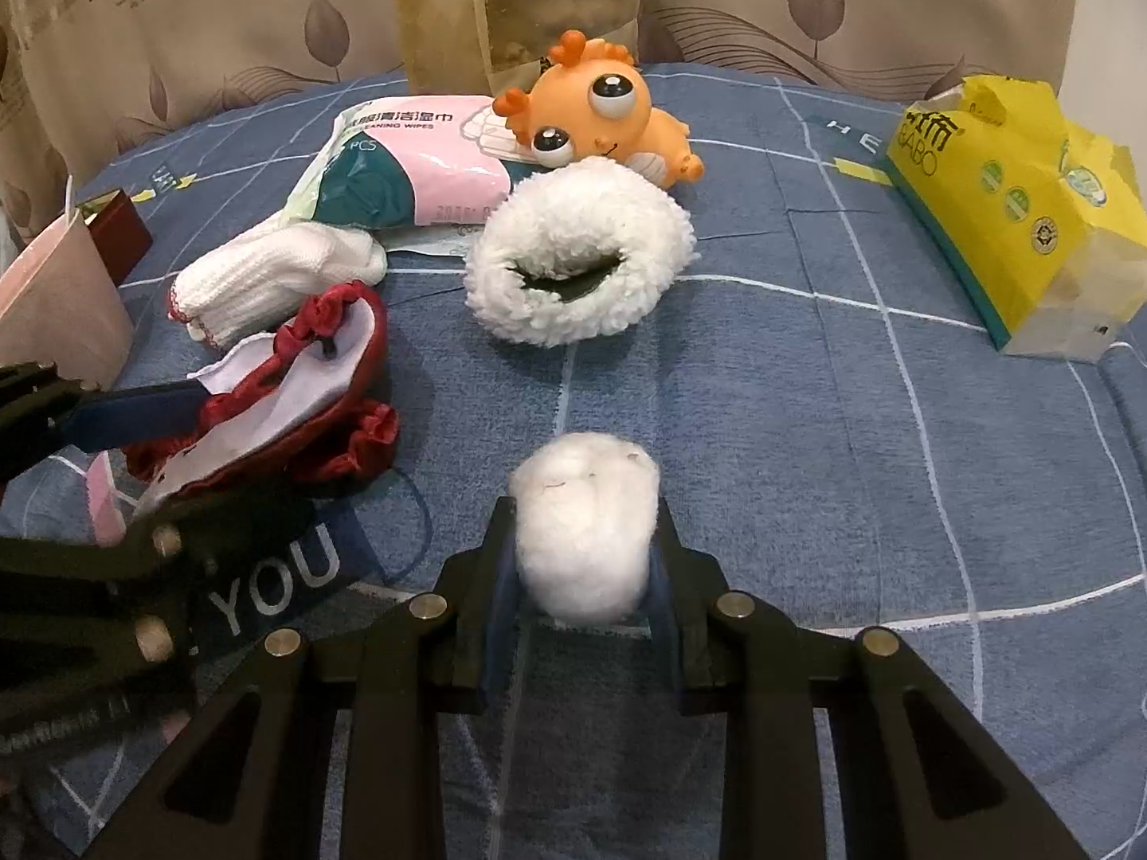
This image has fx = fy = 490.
Operator: If this photo were rotated 180 degrees, which would then sit nearer the top edge, the orange plush toy or the white cotton ball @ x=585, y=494?
Robot: the white cotton ball
Operator: To touch the white cotton ball, would the camera have to travel farther than the orange plush toy is from it?
Robot: no
Operator: Moving straight from the camera at a steady speed, which of the orange plush toy or the white cotton ball would be reached later?
Robot: the orange plush toy
Operator: If objects were handed over in order from the top of the image to the bottom, which of the orange plush toy or the white cotton ball would be handed over last?
Robot: the white cotton ball
